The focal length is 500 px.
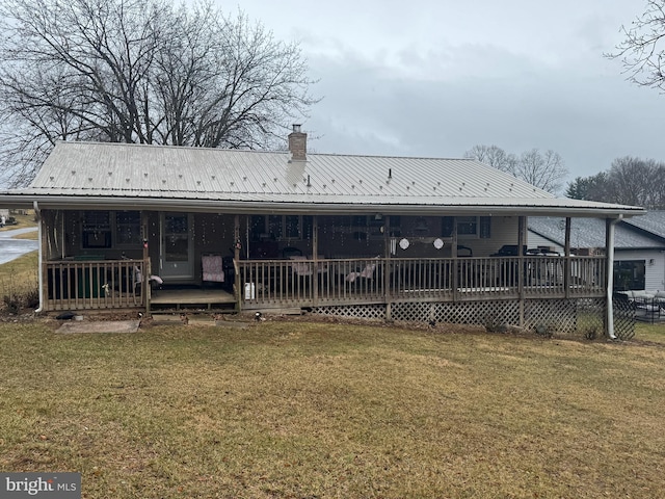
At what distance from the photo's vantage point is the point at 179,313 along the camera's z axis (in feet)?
33.4

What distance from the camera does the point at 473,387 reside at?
700 cm

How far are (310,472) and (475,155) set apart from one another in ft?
223

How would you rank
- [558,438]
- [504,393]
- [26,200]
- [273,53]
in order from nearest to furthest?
[558,438] → [504,393] → [26,200] → [273,53]

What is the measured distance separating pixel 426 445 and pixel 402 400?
126 cm

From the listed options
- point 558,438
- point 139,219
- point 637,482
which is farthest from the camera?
point 139,219

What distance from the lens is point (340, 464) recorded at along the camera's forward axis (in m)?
4.28

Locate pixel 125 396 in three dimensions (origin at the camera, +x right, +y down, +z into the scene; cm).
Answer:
(-228, 161, 551)

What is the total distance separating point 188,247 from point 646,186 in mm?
64489

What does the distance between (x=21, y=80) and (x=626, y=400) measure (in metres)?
23.9

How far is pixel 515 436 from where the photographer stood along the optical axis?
207 inches

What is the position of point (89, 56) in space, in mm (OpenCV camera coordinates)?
(-10902, -8661, 22562)

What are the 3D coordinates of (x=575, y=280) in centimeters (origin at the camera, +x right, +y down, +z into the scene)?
(627, 79, 1298)

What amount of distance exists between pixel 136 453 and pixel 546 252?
15378 millimetres

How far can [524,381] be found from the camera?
24.9ft

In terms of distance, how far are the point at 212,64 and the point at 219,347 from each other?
2046 cm

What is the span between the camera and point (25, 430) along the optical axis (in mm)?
4406

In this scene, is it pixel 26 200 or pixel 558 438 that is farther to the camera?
pixel 26 200

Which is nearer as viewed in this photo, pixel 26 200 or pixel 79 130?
pixel 26 200

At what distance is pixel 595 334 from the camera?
12.8 meters

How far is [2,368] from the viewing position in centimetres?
638

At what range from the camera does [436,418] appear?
18.3 feet
